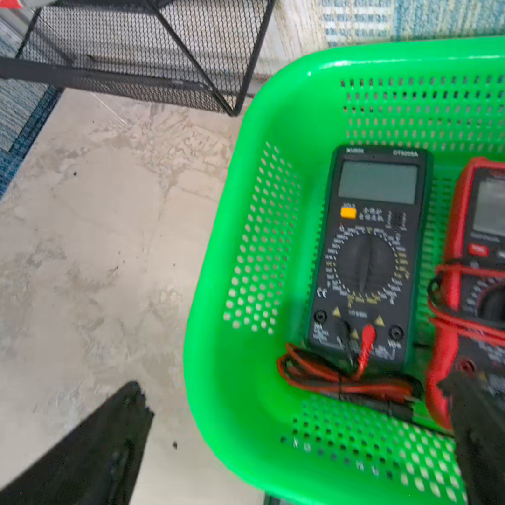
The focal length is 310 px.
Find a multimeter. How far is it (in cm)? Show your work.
Pixel: (378, 191)
Edges: (358, 351), (380, 146)
Span in the image = √((380 − 358)² + (351 − 146)²) = 206 px
Actual span ≈ 16.0 cm
Distance = focal length × actual span ÷ span in the image = 310 × 16.0 ÷ 206 = 24.1 cm
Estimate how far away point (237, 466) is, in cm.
16.9
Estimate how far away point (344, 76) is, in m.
0.24
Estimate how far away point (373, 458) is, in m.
0.17
